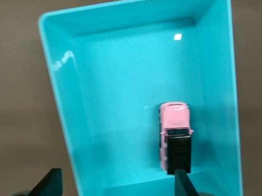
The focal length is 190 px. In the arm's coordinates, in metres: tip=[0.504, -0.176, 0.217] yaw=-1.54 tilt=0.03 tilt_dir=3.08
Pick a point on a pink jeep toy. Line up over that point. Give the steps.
Pink jeep toy: at (174, 133)
Spot straight below the gripper: (126, 125)
Gap right in the picture ≈ 0.066 m
Gap up in the picture ≈ 0.006 m, after correcting for the viewing angle (in raw pixels, the point is below the landing spot)
Picture right, in the arm's axes = (cos(yaw), sin(yaw)) = (cos(-1.54), sin(-1.54)) = (0.031, -1.000)
Picture up, in the arm's axes = (-sin(yaw), cos(yaw)) = (1.000, 0.031)
Move = gap right · picture right + gap up · picture up = 0.066 · (0.031, -1.000) + 0.006 · (1.000, 0.031) = (0.008, -0.066) m
Target = tip + move = (0.504, -0.176) + (0.008, -0.066) = (0.512, -0.242) m
Distance to move = √(0.008² + (-0.066)²) = 0.066 m
Lined up before the move (within 0.02 m)? 0.066 ≥ 0.02, so no
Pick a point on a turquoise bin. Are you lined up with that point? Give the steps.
Turquoise bin: at (122, 83)
Spot straight below the gripper: (126, 125)
Gap right in the picture ≈ -0.005 m
Gap up in the picture ≈ 0.069 m
Picture right, in the arm's axes = (cos(yaw), sin(yaw)) = (cos(-1.54), sin(-1.54)) = (0.031, -1.000)
Picture up, in the arm's axes = (-sin(yaw), cos(yaw)) = (1.000, 0.031)
Move = gap right · picture right + gap up · picture up = -0.005 · (0.031, -1.000) + 0.069 · (1.000, 0.031) = (0.069, 0.007) m
Target = tip + move = (0.504, -0.176) + (0.069, 0.007) = (0.573, -0.169) m
Distance to move = √(0.069² + 0.007²) = 0.069 m
Lined up (within 0.02 m)? 0.069 ≥ 0.02, so no
